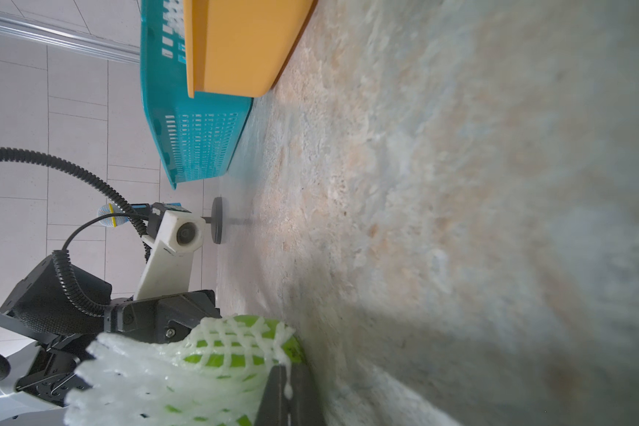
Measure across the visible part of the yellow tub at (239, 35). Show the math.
True span ≈ 6.2 cm
Edges: (185, 48), (291, 48)
Span in pixels = 291 − 185 = 106 px
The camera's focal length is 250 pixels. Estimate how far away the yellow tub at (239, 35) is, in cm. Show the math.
Depth = focal length × true span ÷ span in pixels = 250 × 6.2 ÷ 106 = 14.6 cm
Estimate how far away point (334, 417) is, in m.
0.114
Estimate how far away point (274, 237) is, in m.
0.202
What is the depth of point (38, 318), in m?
0.216
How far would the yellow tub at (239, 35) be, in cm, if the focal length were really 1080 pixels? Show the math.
Depth = focal length × true span ÷ span in pixels = 1080 × 6.2 ÷ 106 = 63.2 cm
